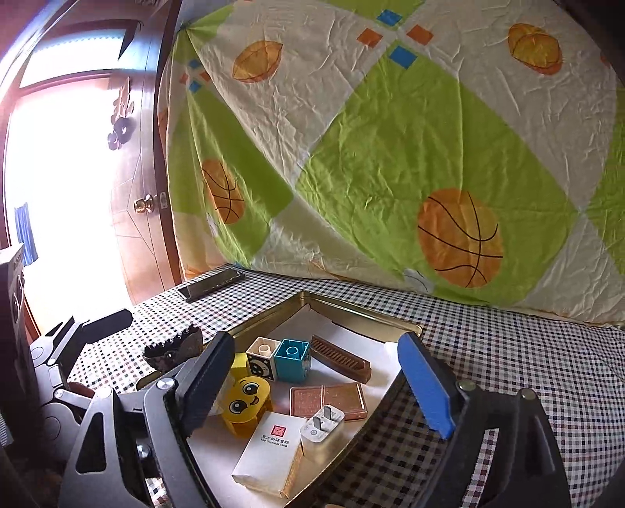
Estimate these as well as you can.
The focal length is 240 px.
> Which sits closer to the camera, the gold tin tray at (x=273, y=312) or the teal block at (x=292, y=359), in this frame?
Going with the teal block.
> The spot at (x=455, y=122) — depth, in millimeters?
Around 266 millimeters.
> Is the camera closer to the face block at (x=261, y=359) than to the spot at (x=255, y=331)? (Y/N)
Y.
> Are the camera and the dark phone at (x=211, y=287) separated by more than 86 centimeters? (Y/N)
N.
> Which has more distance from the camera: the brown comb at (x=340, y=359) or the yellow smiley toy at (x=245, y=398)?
That's the brown comb.
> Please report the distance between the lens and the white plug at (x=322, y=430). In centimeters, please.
It's 15.2 centimeters away.
